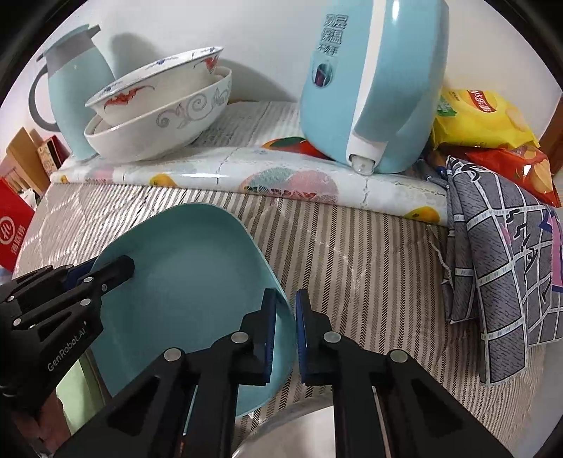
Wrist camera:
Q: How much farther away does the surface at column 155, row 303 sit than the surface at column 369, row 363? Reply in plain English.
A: Around 0.073 m deeper.
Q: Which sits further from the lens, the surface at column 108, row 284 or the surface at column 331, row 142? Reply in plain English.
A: It would be the surface at column 331, row 142.
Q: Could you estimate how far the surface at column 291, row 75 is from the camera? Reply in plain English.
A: It's 0.246 m away.
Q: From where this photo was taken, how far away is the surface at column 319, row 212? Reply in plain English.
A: About 0.182 m.
